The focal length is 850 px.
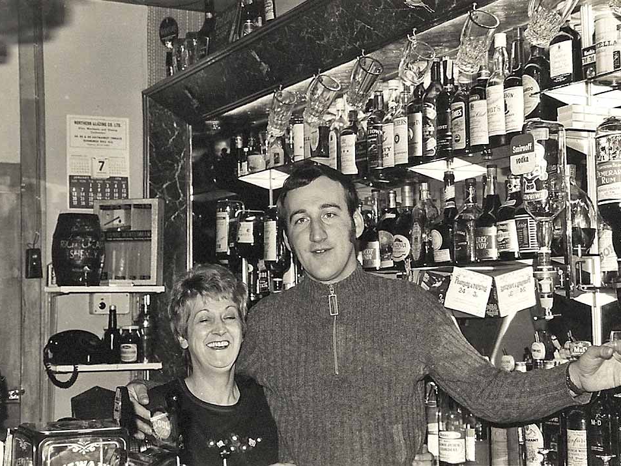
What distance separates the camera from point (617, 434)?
2410 millimetres

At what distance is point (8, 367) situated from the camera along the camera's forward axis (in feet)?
14.6

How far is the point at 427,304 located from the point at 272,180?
1.90 metres

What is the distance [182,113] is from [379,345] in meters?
2.66

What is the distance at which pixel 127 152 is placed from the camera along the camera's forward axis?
4.85m

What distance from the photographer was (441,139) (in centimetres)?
295

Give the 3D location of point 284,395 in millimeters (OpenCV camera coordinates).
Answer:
(-77, 483, 2524)

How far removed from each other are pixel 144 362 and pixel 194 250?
0.68m

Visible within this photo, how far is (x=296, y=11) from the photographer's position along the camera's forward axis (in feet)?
10.7

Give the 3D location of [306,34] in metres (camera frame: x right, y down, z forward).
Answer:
(-0.02, -0.78, 3.35)

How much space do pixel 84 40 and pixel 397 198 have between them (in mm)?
2265

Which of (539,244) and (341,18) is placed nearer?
(539,244)

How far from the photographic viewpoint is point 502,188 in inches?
119

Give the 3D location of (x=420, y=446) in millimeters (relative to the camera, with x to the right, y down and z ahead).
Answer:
(329, 636, 2530)

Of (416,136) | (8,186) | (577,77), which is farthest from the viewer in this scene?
(8,186)

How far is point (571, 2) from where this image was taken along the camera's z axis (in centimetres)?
235

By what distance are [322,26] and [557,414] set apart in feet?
5.41

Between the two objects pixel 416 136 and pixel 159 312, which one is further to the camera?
pixel 159 312

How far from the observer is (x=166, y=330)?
474 centimetres

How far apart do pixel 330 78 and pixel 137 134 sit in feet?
5.96

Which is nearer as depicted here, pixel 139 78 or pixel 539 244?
pixel 539 244

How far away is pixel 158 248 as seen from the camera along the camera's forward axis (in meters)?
4.56

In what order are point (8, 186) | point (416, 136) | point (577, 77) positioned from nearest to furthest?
1. point (577, 77)
2. point (416, 136)
3. point (8, 186)
